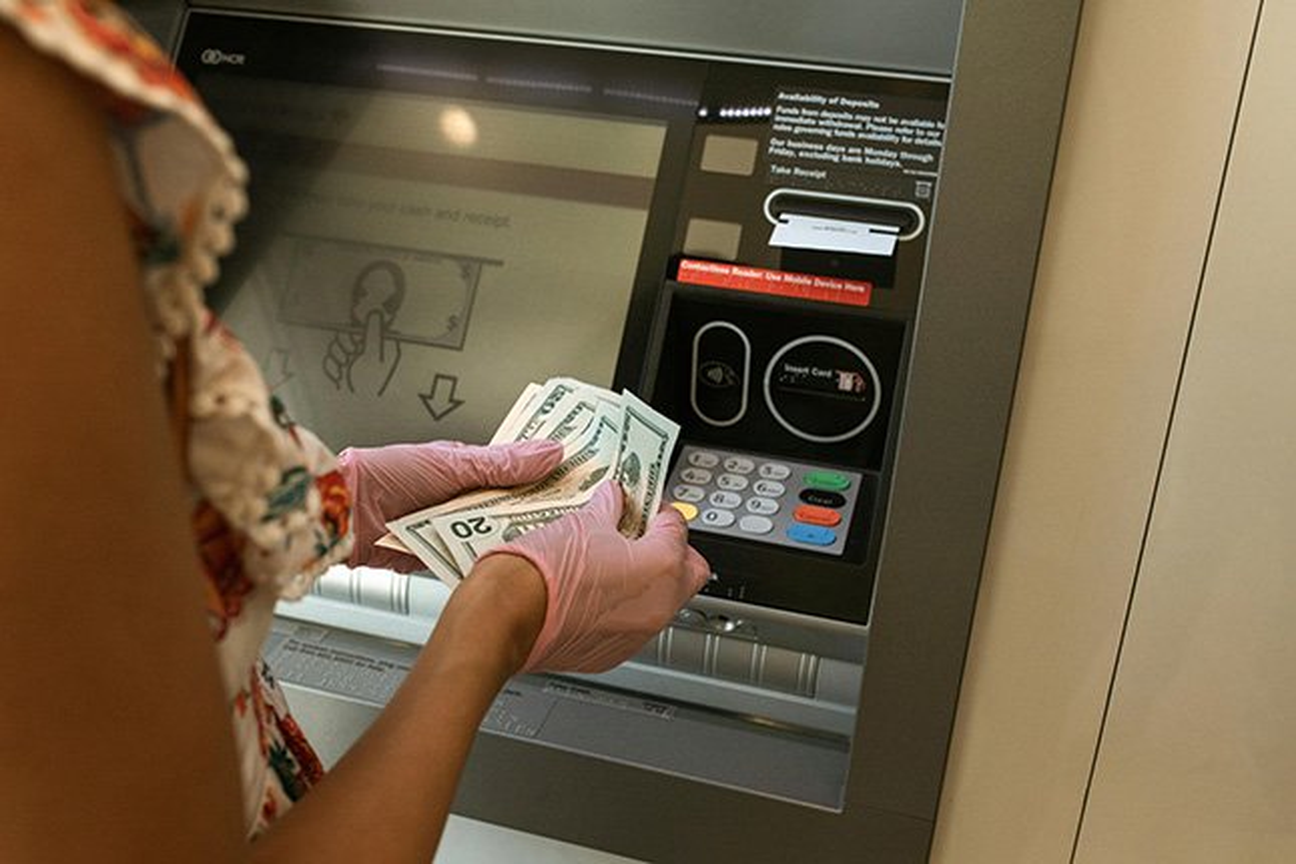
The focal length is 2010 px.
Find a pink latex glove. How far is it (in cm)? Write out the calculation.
Position in the image: (606, 582)
Edges: (522, 668), (683, 518)
Size in the image = sqrt((683 - 522)**2 + (668 - 518)**2) = 220 px
Actual size ~ 14.0 cm
Distance = focal length * actual size / size in the image = 2010 * 14.0 / 220 = 127.9 cm
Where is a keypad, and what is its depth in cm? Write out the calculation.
Position in the image: (765, 498)
Edges: (669, 480), (851, 514)
Size in the image = sqrt((851 - 669)**2 + (514 - 480)**2) = 185 px
Actual size ~ 12.8 cm
Distance = focal length * actual size / size in the image = 2010 * 12.8 / 185 = 139.1 cm
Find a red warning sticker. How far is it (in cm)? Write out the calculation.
Position in the image: (775, 283)
Edges: (681, 269), (871, 295)
Size in the image = sqrt((871 - 681)**2 + (295 - 269)**2) = 192 px
Actual size ~ 13.5 cm
Distance = focal length * actual size / size in the image = 2010 * 13.5 / 192 = 141.3 cm
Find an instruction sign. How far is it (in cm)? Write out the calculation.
Position in the image: (855, 143)
Edges: (771, 135), (939, 151)
Size in the image = sqrt((939 - 771)**2 + (151 - 135)**2) = 169 px
Actual size ~ 12.0 cm
Distance = focal length * actual size / size in the image = 2010 * 12.0 / 169 = 142.7 cm
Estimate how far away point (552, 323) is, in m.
1.467
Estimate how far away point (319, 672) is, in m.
1.476
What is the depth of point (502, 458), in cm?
139.8
